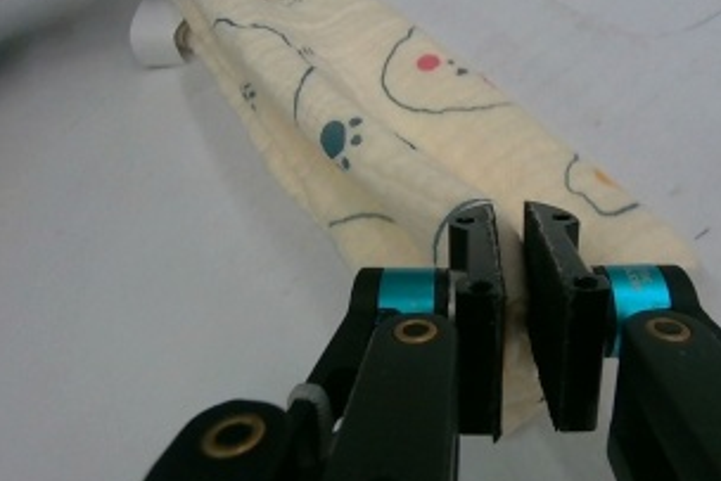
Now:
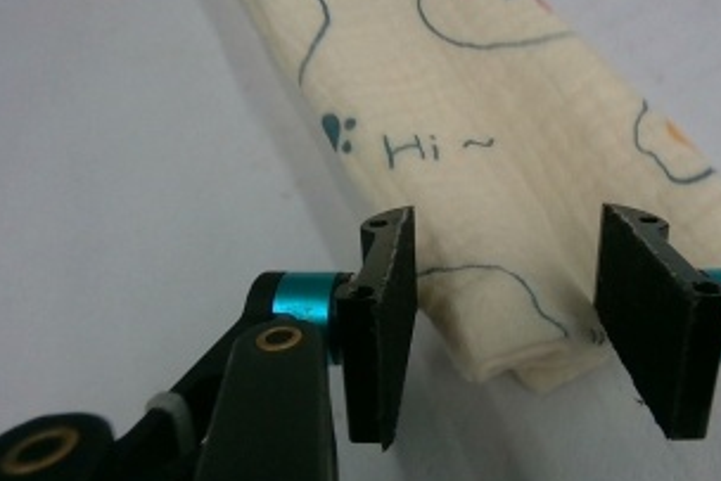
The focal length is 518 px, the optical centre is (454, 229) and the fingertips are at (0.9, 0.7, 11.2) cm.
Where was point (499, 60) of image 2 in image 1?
[450, 121]
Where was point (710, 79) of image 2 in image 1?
[644, 113]
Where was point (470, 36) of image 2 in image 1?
[426, 103]
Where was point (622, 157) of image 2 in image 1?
[555, 196]
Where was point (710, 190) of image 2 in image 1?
[636, 220]
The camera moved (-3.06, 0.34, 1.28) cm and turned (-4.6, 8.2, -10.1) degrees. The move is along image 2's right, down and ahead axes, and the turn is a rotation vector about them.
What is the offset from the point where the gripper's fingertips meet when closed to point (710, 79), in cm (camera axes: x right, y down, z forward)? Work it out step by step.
Same point in image 1: (644, 113)
Lens distortion: small
With the camera's turn undone = (644, 113) rotated by (4.6, -8.2, 10.1) degrees = (587, 103)
Parallax in x = 587 − 710 = -123 px
Pixels from centre = 587 − 454 = 133 px
Depth = (focal length × move right − pixels from centre × move ahead) / parallax = (518 × (-3.06) − 133 × 1.28) / (-123) = (-1585.08 − 170.24) / (-123) = -1755.32 / (-123) = 14.3 cm
Right of the camera = (x − centre x) × depth / focal length = (710 − 454) × 14.3 / 518 = 7.1 cm
Down from the camera = (y − centre y) × depth / focal length = (79 − 229) × 14.3 / 518 = -4.1 cm
Offset = (right, down, depth) − fingertips = (7.1, -4.1, 14.3) − (0.9, 0.7, 11.2) = (6.2, -4.8, 3.1) cm
Between the fingers? no
